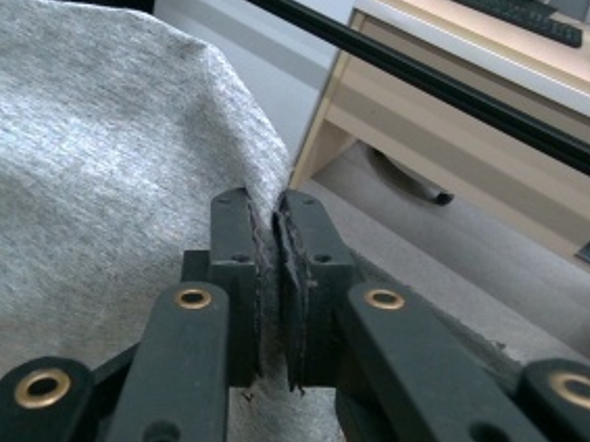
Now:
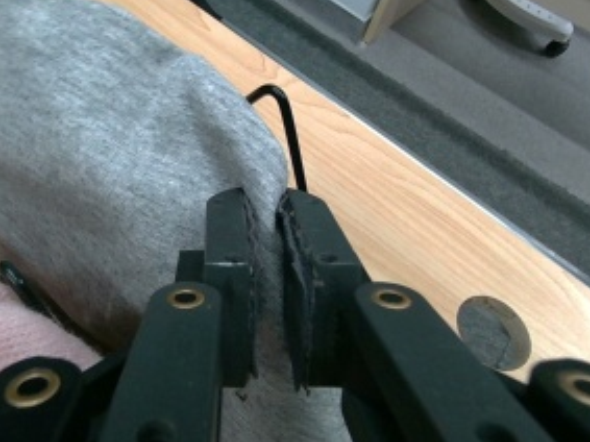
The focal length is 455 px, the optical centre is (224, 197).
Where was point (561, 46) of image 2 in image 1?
[448, 197]
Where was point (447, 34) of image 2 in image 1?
[358, 184]
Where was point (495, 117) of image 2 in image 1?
[398, 256]
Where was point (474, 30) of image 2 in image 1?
[380, 181]
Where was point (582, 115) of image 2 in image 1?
[469, 255]
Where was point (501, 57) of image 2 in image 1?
[402, 204]
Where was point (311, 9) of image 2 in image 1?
hidden
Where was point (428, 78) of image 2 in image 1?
[342, 221]
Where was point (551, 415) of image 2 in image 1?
on the gripper
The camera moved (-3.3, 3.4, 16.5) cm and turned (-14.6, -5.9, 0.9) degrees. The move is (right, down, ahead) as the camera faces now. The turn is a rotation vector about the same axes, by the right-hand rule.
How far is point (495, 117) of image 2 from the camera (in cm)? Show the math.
In image 1: (398, 256)
Lens distortion: small
Corrected for the turn = (398, 256) rotated by (14.6, 5.9, -0.9) degrees = (454, 136)
Parallax in x = 454 - 495 = -41 px
Pixels from centre = 454 - 224 = 230 px
Depth = (focal length * move right - pixels from centre * move ahead) / parallax = (455 * (-3.3) - 230 * 16.5) / (-41) = (-1501.5 - 3795) / (-41) = -5296.5 / (-41) = 129.2 cm
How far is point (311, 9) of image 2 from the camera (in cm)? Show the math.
In image 1: hidden, so can't triangulate
Depth: about 141.8 cm
